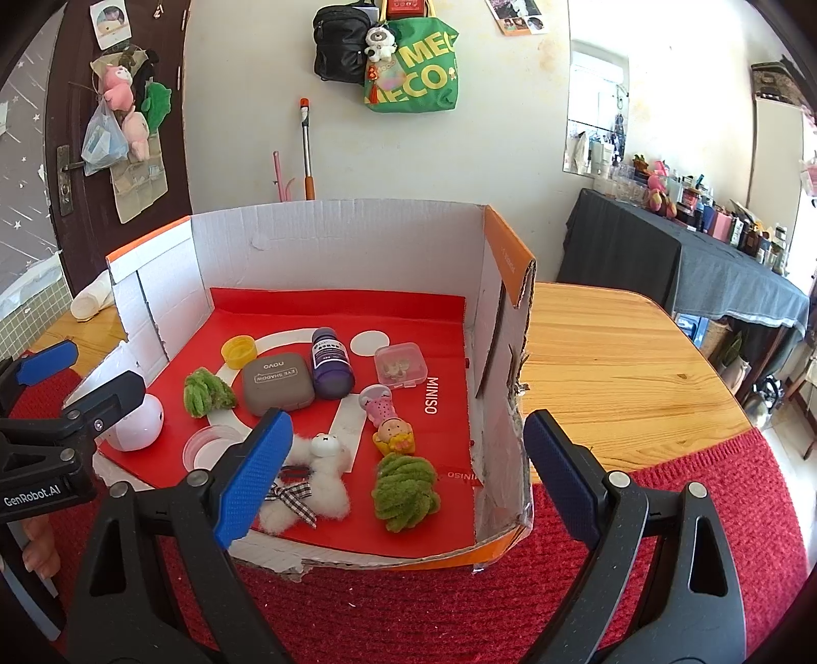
Suppose the yellow cap near column 240, row 351 and a cup placed at the exact middle of the image trade positions. Which way does the cup travel, right or left? Left
Switching this landscape shot to portrait by rotating it 90 degrees to the right, is the purple bottle near column 332, row 363 above or below the green yarn ball? Below
Of the two sideways gaps around the grey eye-shadow case near column 277, row 383, is the gap to the left border the smaller one? Yes
